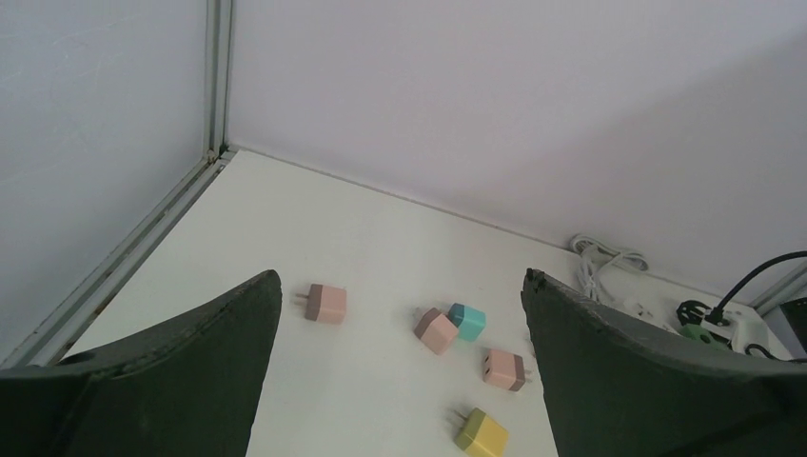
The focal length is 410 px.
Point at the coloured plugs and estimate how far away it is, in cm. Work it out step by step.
Position in the image: (325, 303)
Opposite edges: (306, 300), (346, 308)
Apparent size = √((346 - 306)² + (308 - 300)²) = 41 px
Real size ≈ 4.9 cm
Depth = focal length × real size / apparent size = 410 × 4.9 / 41 = 49.0 cm
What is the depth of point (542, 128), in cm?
68.8
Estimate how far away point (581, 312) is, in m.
0.101
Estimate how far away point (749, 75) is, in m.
0.618
